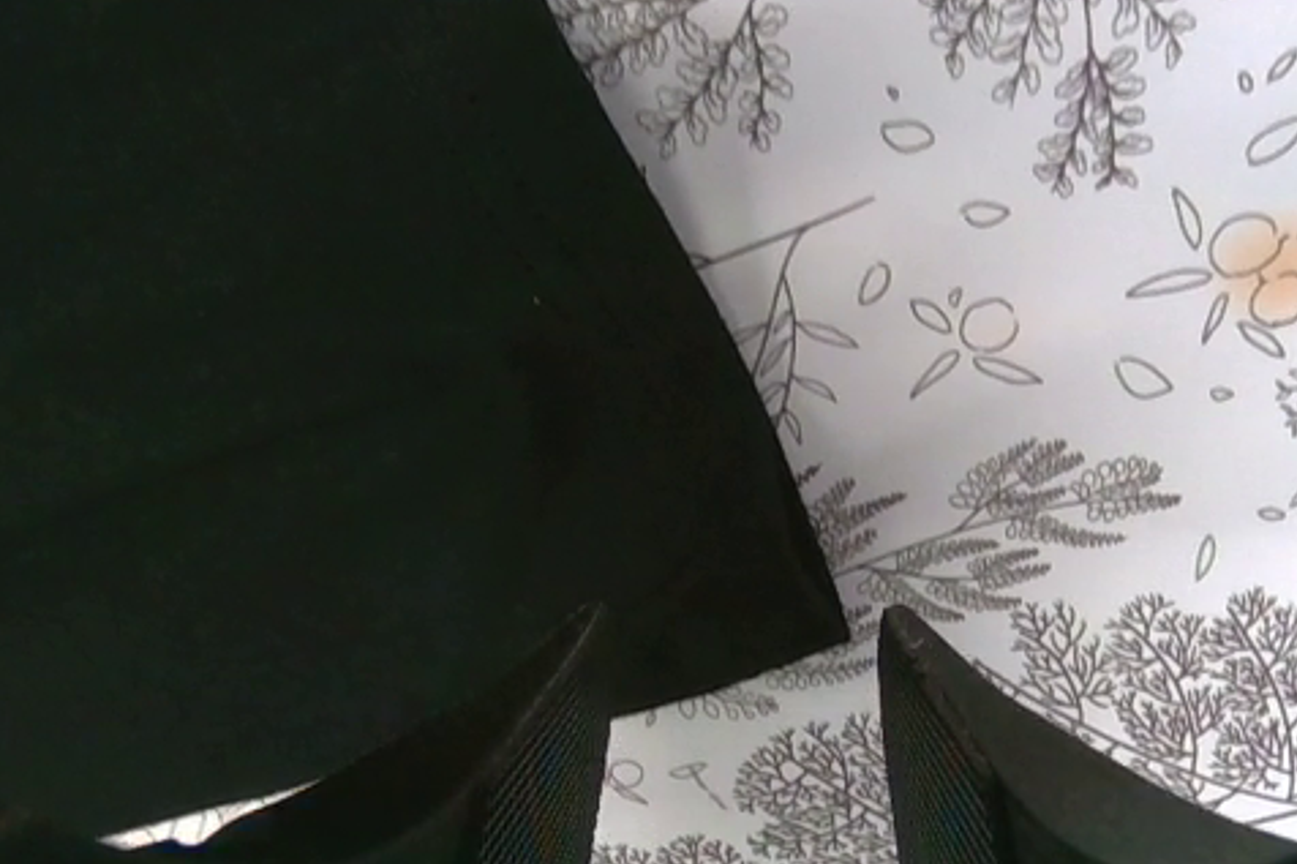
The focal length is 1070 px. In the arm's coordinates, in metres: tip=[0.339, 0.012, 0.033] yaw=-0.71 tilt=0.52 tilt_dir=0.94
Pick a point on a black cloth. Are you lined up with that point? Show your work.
Black cloth: at (311, 366)
Going straight down, the gripper lands at: (750, 575)
Offset right in the picture ≈ -0.066 m
Offset up in the picture ≈ 0.032 m
Picture right, in the arm's axes = (cos(yaw), sin(yaw)) = (cos(-0.71), sin(-0.71)) = (0.758, -0.652)
Picture up, in the arm's axes = (-sin(yaw), cos(yaw)) = (0.652, 0.758)
Move = offset right · picture right + offset up · picture up = -0.066 · (0.758, -0.652) + 0.032 · (0.652, 0.758) = (-0.029, 0.067) m
Goal = tip + move = (0.339, 0.012) + (-0.029, 0.067) = (0.310, 0.079) m
Length of the move = √((-0.029)² + 0.067²) = 0.073 m
Lined up (within 0.02 m)? 0.073 ≥ 0.02, so no
